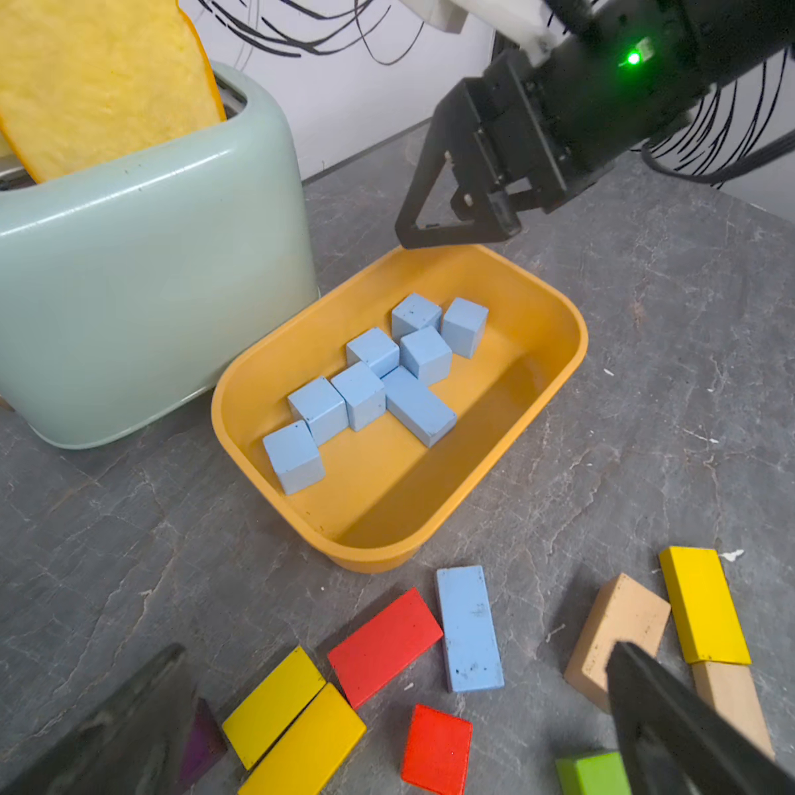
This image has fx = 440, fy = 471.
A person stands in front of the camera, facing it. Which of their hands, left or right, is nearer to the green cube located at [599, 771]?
left
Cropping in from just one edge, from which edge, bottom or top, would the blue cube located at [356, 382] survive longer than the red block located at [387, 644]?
bottom
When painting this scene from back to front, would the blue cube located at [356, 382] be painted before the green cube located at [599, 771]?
yes
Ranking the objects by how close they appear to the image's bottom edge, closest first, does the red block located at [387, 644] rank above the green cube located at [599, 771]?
no
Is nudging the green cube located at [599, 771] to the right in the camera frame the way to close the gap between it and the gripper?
no
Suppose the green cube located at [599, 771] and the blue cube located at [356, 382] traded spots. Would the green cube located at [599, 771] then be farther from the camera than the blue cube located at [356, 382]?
yes
